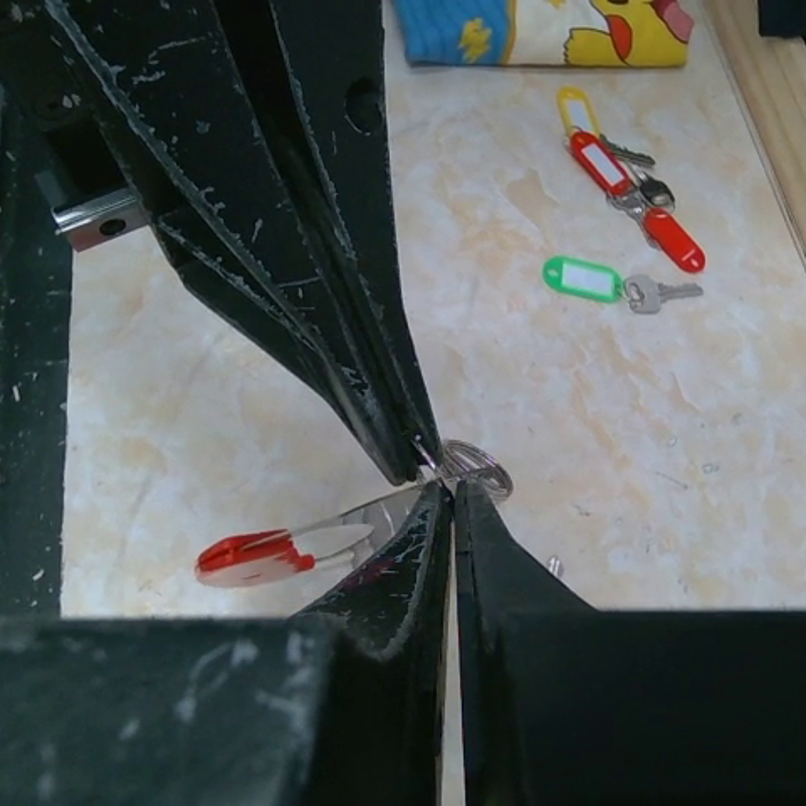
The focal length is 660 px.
Going by the picture, should the yellow tag near x=578, y=113 be shifted left or right to make it less off-centre?
=> Left.
Would the silver key near x=648, y=294 be in the half of this photo touching the neighbouring image if the neighbour went on the left?
=> No.
Which side of the gripper, from the camera's view, would an incorrect description put the silver key near x=648, y=294 on, right or left?
=> Left.
Which edge of the image, left or right, is the yellow tag near x=578, y=113 closer to than the gripper is?
=> Right.
